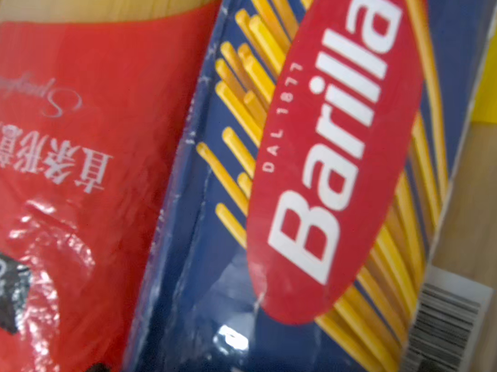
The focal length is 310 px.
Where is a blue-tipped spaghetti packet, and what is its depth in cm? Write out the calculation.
Location: (320, 145)
Edge pixels: (173, 169), (433, 238)
Apparent span = √((433 - 173)² + (238 - 169)²) = 269 px
Actual span ≈ 6.7 cm
Depth = focal length × actual span / apparent span = 310 × 6.7 / 269 = 7.7 cm
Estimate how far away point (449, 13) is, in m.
0.07
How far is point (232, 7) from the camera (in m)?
0.08
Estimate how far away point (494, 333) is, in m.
0.09
